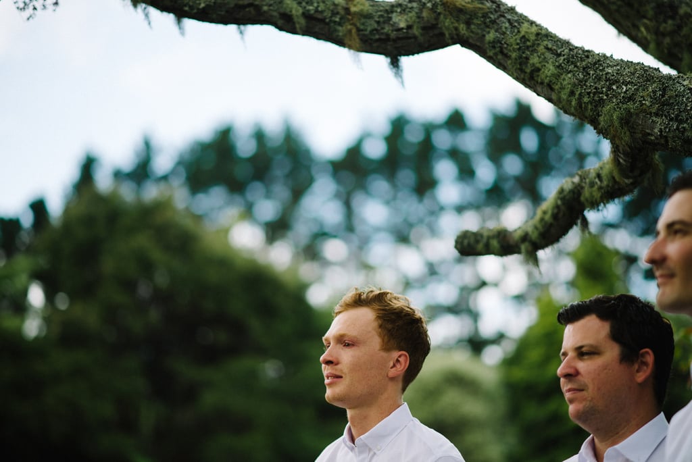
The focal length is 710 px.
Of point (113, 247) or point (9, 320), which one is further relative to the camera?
point (113, 247)

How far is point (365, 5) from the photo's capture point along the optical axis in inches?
128

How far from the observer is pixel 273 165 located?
39.7m

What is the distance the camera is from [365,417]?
10.4 feet

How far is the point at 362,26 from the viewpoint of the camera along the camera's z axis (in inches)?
127

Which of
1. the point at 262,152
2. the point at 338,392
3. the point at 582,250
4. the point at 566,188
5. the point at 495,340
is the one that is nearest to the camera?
the point at 338,392

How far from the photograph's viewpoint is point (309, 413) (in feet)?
78.3

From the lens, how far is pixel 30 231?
2442 cm

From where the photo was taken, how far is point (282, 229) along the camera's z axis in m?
37.3

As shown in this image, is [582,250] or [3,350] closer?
[582,250]

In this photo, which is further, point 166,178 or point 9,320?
point 166,178

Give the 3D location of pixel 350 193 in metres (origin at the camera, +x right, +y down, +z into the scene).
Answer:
(0.24, -2.05, 38.69)

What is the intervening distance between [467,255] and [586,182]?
2.88ft

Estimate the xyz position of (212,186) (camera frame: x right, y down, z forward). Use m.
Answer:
(-7.29, -2.42, 38.69)

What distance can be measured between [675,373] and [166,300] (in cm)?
1921

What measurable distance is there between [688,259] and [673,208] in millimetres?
176

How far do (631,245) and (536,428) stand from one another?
1724 centimetres

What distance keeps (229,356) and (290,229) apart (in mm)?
14460

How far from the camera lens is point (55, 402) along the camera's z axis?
734 inches

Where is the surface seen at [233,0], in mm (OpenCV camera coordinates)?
(-513, -1053, 3232)

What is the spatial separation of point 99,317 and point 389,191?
66.5 ft

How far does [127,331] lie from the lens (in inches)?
873

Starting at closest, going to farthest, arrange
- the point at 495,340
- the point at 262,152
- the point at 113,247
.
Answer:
the point at 113,247
the point at 495,340
the point at 262,152
